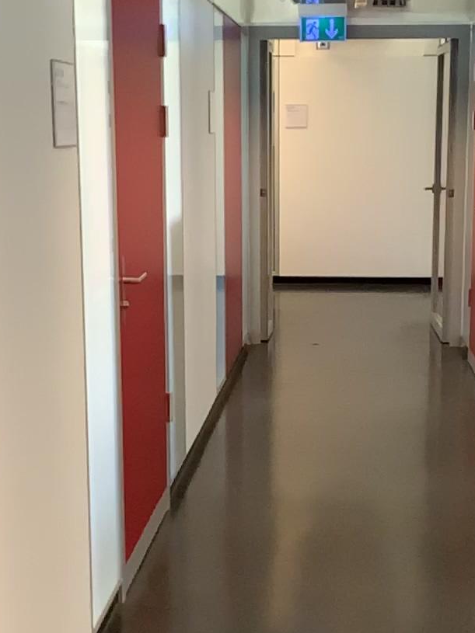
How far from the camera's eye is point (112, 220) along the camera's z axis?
12.9ft

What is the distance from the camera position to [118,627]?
381 centimetres

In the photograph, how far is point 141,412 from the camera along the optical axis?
4377 mm

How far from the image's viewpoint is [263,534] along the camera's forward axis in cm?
470

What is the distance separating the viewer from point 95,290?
3.49m

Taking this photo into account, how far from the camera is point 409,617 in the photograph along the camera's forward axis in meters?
3.93

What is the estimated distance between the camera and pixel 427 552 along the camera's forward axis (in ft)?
14.8

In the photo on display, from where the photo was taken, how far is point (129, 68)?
13.5ft
